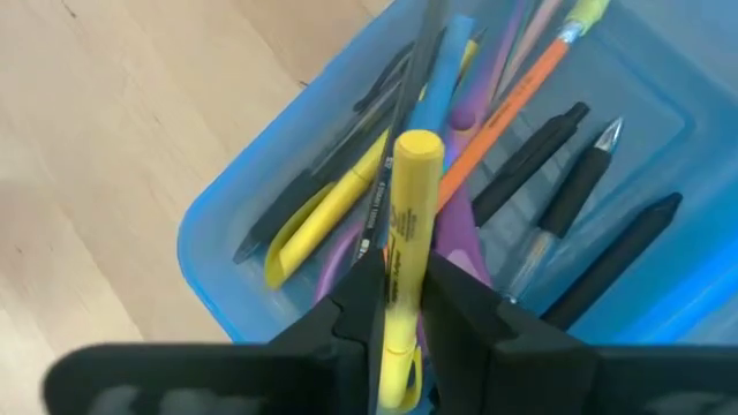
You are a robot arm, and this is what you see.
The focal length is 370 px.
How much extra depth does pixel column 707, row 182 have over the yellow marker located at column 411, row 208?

6.8 centimeters.

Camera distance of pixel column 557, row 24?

14.5 centimeters.

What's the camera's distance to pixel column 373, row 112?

15.8 centimeters.

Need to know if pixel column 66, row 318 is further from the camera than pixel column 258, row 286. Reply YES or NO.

YES.

